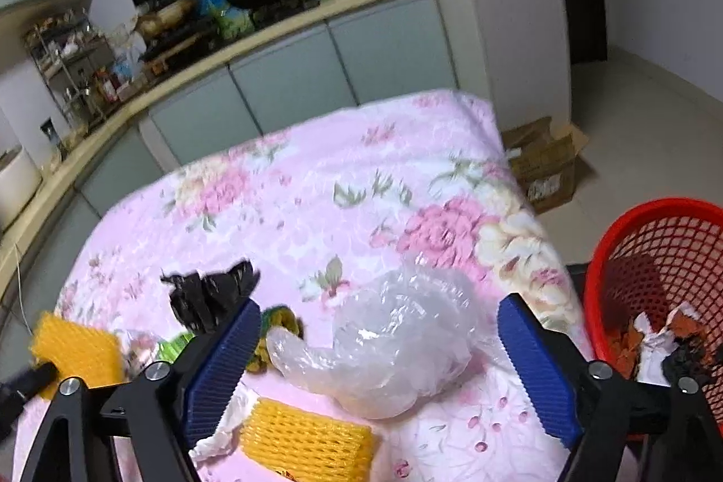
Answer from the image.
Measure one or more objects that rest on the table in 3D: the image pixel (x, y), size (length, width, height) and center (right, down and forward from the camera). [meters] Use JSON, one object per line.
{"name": "clear plastic bag", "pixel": [404, 336], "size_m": [0.110, 0.048, 0.071], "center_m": [0.016, 0.057, 0.168]}

